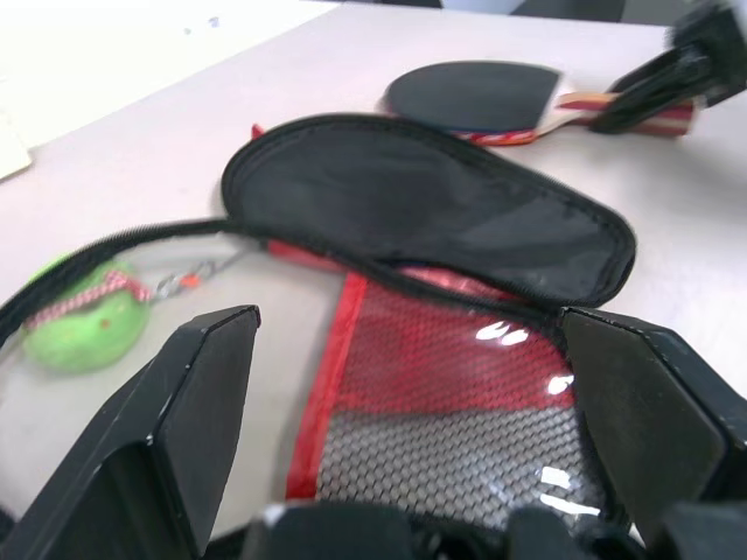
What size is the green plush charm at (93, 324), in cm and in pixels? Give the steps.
Real size ≈ 5.9 cm
Endpoints: (41, 363), (143, 287)
Size in the image = √((143 - 41)² + (363 - 287)²) = 127 px
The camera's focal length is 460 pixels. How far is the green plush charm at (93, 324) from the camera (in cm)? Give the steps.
Depth = focal length · real size / size in the image = 460 · 5.9 / 127 = 21.4 cm
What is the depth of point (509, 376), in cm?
19.7
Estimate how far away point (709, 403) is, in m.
0.06
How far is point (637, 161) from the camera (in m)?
0.33
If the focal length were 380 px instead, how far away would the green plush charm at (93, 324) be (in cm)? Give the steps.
Depth = focal length · real size / size in the image = 380 · 5.9 / 127 = 17.7 cm
